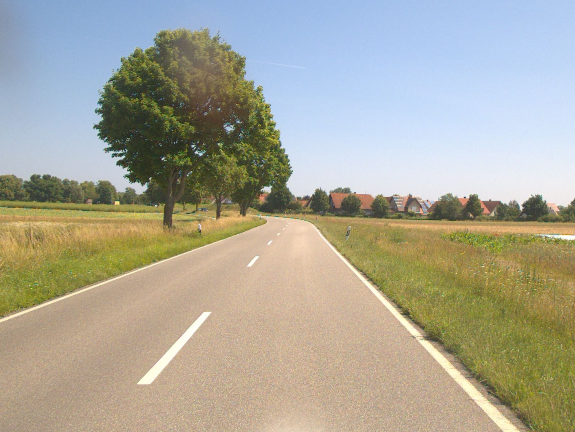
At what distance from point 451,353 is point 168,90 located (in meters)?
27.9

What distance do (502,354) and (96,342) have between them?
15.1ft

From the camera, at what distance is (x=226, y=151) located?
3604cm

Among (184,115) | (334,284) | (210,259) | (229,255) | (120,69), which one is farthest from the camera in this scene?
(120,69)

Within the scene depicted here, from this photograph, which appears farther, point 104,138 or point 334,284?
point 104,138

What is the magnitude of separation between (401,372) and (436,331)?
1809mm

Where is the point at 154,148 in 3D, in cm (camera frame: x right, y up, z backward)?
(-724, 351, -3401)

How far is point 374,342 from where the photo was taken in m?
7.30

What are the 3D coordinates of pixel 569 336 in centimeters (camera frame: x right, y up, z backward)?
(356, -144, -761)

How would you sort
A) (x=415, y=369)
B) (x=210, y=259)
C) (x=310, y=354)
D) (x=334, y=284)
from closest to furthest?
(x=415, y=369)
(x=310, y=354)
(x=334, y=284)
(x=210, y=259)

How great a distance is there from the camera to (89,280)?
13293mm

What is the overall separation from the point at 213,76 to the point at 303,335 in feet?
94.1

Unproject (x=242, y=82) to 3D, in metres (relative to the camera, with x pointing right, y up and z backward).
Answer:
(-2.76, 7.80, -37.80)

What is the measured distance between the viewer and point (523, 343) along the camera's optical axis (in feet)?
21.3

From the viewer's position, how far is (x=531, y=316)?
29.1ft

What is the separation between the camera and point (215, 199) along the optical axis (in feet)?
220

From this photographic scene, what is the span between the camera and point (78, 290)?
12242 millimetres

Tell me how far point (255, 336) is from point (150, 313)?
246cm

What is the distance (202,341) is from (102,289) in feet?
18.8

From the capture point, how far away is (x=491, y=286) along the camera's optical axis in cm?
1147

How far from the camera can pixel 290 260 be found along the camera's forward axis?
2004 centimetres

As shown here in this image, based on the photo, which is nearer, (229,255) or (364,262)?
(364,262)

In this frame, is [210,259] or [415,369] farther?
[210,259]
